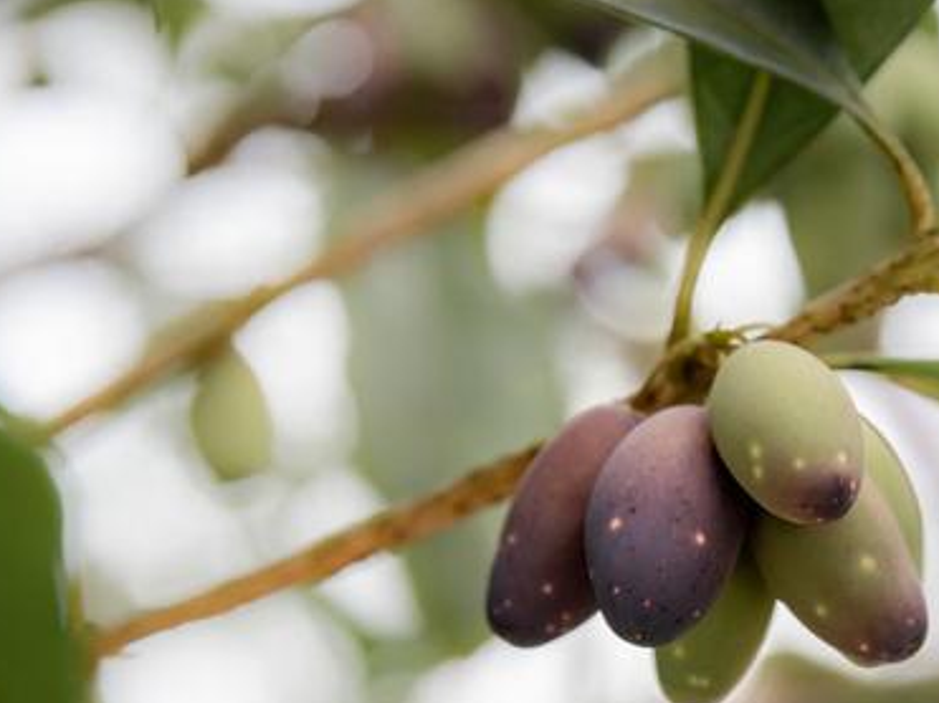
What's the minimum gripper opening that fits around the fruit cluster at (717, 529), in cm? Answer in JSON.

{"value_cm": 3.4}

Please check if the green fruit at (849, 580)'s width goes beyond 3 centimetres. Answer in JSON.

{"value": false}

What's the physical length of the speckled fruit at (661, 527), in cm? Answer in JSON.

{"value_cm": 1.9}

What's the grasp width for the speckled fruit at (661, 527), in cm? Answer in JSON.

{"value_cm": 1.2}

how big is the ripening fruit at (553, 532) lengthwise
Give it in cm. Answer in JSON.

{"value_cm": 2.1}

Depth to the green fruit at (849, 580), please. Give it in cm. Answer in JSON.

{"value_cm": 21.0}

Estimate the camera's range to the branch at (682, 375). Give it in cm. Answer in JSON.

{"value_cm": 23.3}

What's the distance from my viewpoint to the ripening fruit at (553, 532), in cm? Answer in JSON.

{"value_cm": 21.8}

